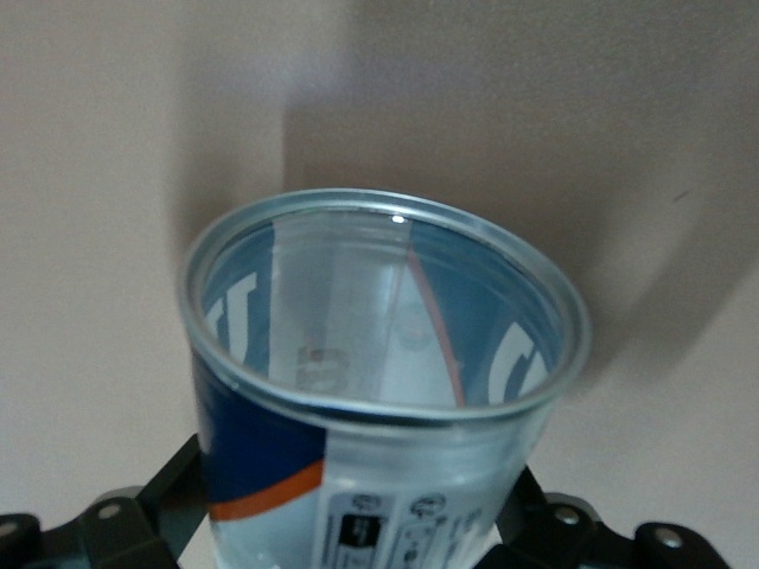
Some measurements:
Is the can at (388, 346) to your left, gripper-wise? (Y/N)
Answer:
N
